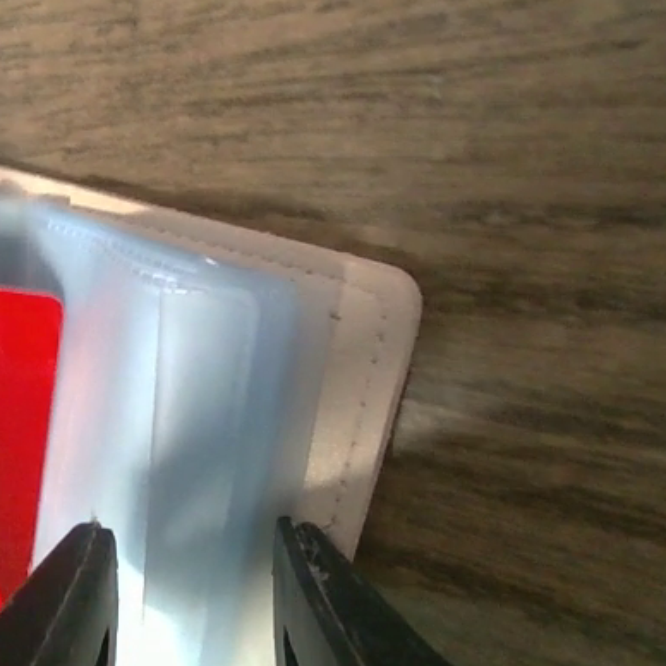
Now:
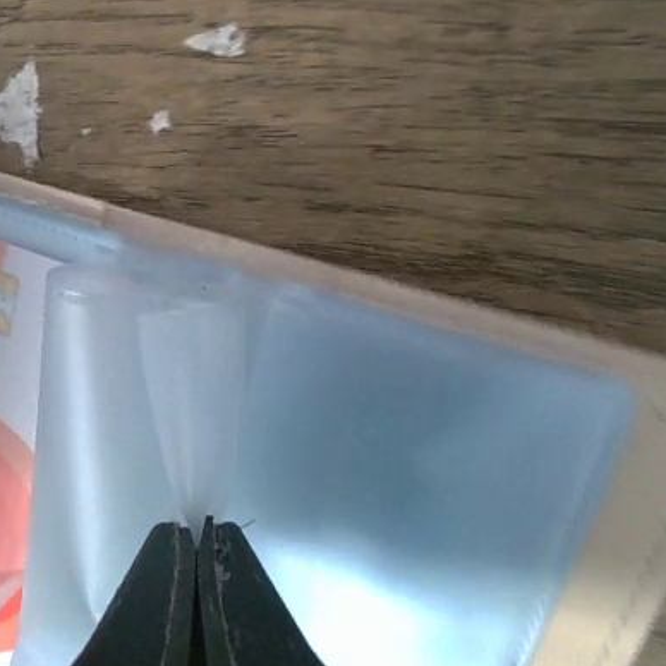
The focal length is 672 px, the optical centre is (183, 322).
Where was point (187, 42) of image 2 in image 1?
out of view
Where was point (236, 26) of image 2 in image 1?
out of view
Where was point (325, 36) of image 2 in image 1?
[20, 53]
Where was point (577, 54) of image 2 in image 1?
[193, 35]
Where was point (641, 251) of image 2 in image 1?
[272, 227]
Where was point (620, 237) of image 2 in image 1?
[254, 215]
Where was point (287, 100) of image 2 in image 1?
[5, 115]
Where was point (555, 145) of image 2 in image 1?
[190, 128]
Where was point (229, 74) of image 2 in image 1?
out of view
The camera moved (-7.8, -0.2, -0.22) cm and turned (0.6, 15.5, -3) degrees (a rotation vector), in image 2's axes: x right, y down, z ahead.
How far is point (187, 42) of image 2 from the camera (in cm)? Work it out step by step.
In image 1: out of view, so can't triangulate
Estimated depth ≈ 11.4 cm
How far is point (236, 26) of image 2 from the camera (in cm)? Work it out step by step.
In image 1: out of view, so can't triangulate
Estimated depth ≈ 11.1 cm
